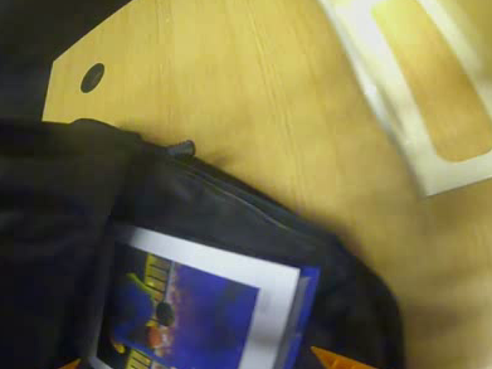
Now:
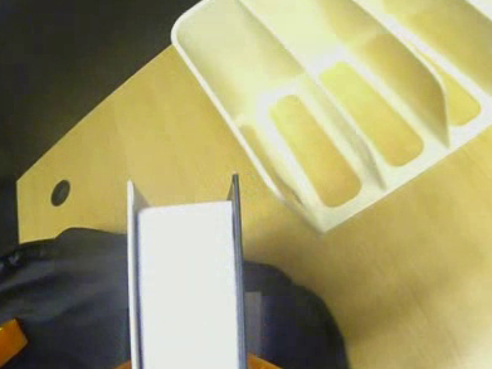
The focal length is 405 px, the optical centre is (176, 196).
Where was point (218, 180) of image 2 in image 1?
[286, 84]
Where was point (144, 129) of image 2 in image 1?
[204, 14]
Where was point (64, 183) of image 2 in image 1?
[99, 67]
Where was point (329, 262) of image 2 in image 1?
[424, 237]
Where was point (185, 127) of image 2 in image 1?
[256, 16]
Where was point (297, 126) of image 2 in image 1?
[411, 34]
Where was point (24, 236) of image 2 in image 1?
[48, 130]
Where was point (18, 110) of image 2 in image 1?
out of view
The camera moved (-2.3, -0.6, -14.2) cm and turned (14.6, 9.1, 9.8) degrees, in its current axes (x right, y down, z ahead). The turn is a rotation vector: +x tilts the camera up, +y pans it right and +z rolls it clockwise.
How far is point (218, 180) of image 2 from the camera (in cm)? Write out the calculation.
In image 1: (286, 84)
Lens distortion: too large to triangulate
Depth by eye ≈ 51.6 cm
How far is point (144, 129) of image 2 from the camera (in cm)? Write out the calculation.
In image 1: (204, 14)
Lens distortion: too large to triangulate
Depth by eye ≈ 65.0 cm
